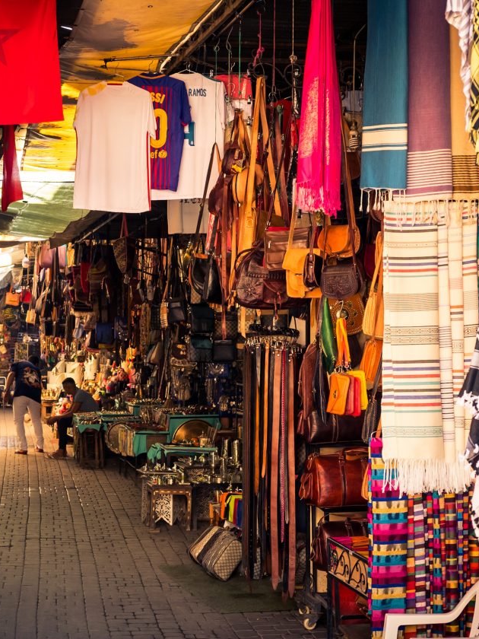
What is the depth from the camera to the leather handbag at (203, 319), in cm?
1032.8
